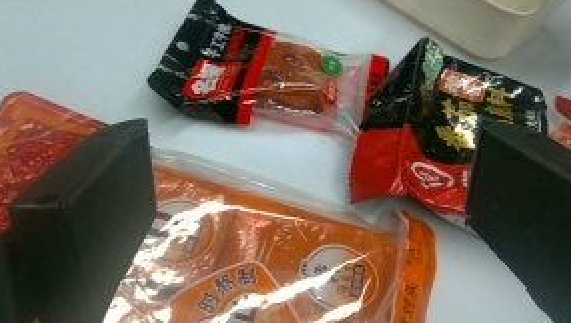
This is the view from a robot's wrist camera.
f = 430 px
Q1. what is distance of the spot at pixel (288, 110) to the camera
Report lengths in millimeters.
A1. 280

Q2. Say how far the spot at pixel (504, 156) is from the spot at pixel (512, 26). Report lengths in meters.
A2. 0.29

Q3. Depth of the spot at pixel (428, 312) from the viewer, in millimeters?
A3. 219

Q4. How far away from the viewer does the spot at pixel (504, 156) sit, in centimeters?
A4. 9

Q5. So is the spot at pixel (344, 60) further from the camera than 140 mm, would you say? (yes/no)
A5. Yes

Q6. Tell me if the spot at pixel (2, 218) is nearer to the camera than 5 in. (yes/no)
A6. No

